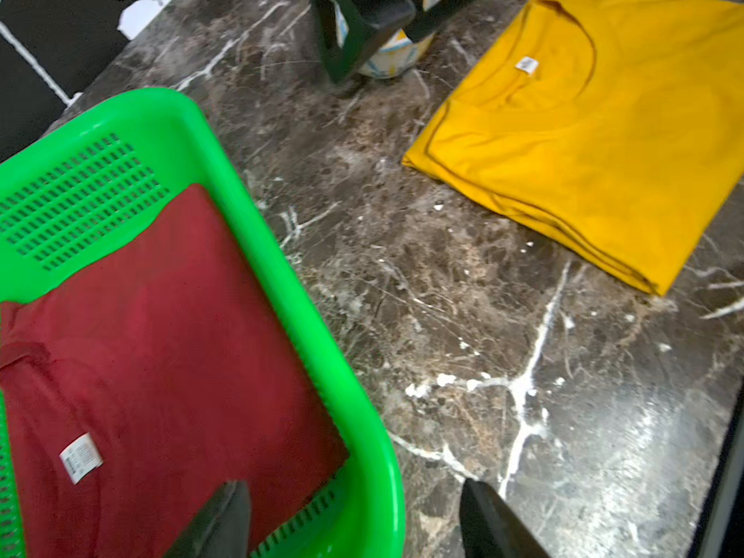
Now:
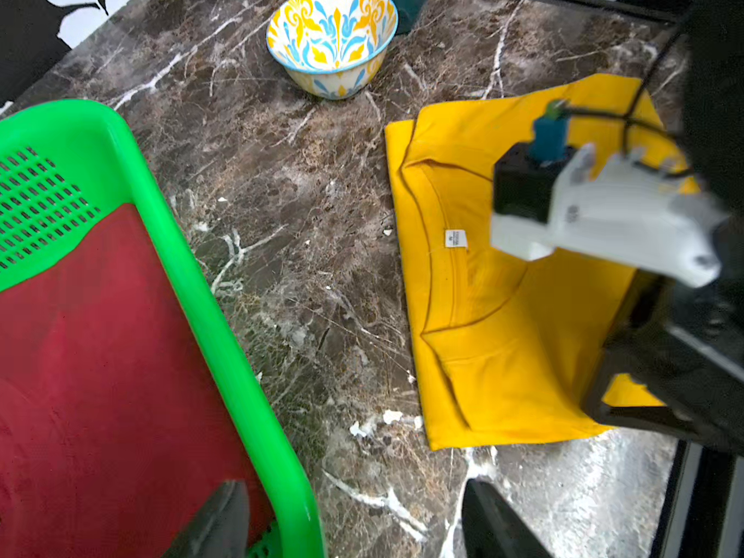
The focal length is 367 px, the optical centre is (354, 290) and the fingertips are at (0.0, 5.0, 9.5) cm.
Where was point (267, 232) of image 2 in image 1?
[321, 209]
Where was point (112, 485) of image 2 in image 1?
[195, 434]
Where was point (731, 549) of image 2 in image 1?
out of view
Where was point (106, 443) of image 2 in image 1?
[189, 398]
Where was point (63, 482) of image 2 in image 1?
[154, 430]
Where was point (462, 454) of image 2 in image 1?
[513, 415]
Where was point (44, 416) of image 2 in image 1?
[134, 373]
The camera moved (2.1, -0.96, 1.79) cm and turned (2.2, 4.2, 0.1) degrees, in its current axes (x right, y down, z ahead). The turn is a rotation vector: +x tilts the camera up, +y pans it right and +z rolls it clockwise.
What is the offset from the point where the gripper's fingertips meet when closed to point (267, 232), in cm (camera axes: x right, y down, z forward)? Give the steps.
In image 1: (321, 209)
Lens distortion: small
Without the rotation = (321, 209) rotated by (-2.2, -4.2, -0.1) degrees = (294, 223)
Parallax in x = 294 - 267 = 27 px
Pixels from centre = 294 - 354 = -60 px
Depth = (focal length * move right - pixels from centre * move ahead) / parallax = (367 * 2.1 - (-60) * 1.79) / 27 = (770.7 - (-107.4)) / 27 = 878.1 / 27 = 32.5 cm
Right of the camera ~ -7.7 cm
Down from the camera ~ -4.8 cm
Offset = (right, down, depth) - fingertips = (-7.7, -4.8, 32.5) - (0.0, 5.0, 9.5) = (-7.7, -9.8, 23.0) cm
If I closed now, would that point be between the fingertips? no
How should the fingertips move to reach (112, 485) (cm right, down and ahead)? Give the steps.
In image 1: (195, 434)
Lens distortion: small
Without the rotation = (195, 434) rotated by (-2.2, -4.2, -0.1) degrees = (159, 456)
Parallax in x = 159 - 112 = 47 px
Pixels from centre = 159 - 354 = -195 px
Depth = (focal length * move right - pixels from centre * move ahead) / parallax = (367 * 2.1 - (-195) * 1.79) / 47 = (770.7 - (-349.05)) / 47 = 1119.75 / 47 = 23.8 cm
Right of the camera ~ -15.7 cm
Down from the camera ~ 11.9 cm
Offset = (right, down, depth) - fingertips = (-15.7, 11.9, 23.8) - (0.0, 5.0, 9.5) = (-15.7, 6.9, 14.3) cm
If I closed now, would that point be between the fingertips? no
